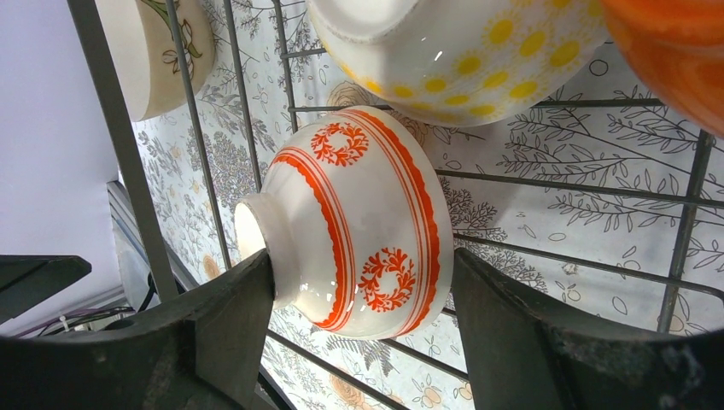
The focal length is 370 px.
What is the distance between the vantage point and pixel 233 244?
381 millimetres

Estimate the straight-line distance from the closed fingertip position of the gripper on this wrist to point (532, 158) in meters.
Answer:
0.087

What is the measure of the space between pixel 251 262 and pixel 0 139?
1.832ft

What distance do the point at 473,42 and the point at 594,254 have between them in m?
0.113

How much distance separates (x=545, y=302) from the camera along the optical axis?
3.45 inches

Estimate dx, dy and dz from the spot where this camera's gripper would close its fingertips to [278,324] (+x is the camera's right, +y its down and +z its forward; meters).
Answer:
(-0.087, 0.097, 0.222)

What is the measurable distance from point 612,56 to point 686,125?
35 millimetres

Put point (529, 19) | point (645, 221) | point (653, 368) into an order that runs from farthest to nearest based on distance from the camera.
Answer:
point (645, 221) > point (529, 19) > point (653, 368)

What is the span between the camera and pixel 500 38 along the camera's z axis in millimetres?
101

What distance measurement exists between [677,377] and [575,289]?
0.141 meters

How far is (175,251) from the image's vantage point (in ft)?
1.653

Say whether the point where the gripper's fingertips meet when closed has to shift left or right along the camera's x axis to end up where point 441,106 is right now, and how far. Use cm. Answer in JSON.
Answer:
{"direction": "right", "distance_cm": 2.7}

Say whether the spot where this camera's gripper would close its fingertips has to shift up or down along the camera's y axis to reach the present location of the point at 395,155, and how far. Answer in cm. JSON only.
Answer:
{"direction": "up", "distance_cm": 3.8}

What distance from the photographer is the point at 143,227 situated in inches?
7.52

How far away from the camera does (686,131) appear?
129 millimetres

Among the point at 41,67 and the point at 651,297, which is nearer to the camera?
the point at 651,297

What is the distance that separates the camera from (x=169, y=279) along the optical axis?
0.664 ft

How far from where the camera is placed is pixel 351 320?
14.2 cm

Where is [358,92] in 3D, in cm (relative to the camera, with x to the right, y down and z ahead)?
(-0.4, -6.8, 21.6)

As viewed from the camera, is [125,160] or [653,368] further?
[125,160]

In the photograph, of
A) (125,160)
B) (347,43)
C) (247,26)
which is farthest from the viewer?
(247,26)

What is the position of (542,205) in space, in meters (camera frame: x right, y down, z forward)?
(0.081, -0.002, 0.169)

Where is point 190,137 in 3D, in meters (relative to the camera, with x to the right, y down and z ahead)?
(-0.176, -0.072, 0.369)

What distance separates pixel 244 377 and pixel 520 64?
0.123 meters

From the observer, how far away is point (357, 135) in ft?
0.458

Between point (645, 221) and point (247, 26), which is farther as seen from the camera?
point (247, 26)

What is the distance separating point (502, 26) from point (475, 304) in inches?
3.16
